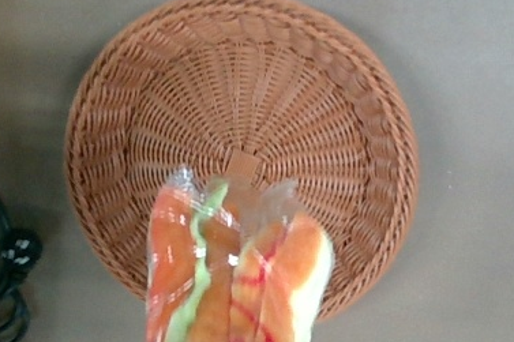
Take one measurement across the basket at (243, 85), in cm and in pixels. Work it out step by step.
Real span ≈ 28.5 cm
Opposite edges: (67, 131), (418, 167)
Span in the image = √((418 - 67)² + (167 - 131)²) = 353 px
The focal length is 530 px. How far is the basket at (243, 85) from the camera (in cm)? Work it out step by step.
Depth = focal length · real span / span in the image = 530 · 28.5 / 353 = 42.8 cm
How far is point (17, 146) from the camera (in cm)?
49.3
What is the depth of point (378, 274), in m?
0.445
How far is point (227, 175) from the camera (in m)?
0.471
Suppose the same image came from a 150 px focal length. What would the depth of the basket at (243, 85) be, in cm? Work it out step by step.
Depth = focal length · real span / span in the image = 150 · 28.5 / 353 = 12.1 cm
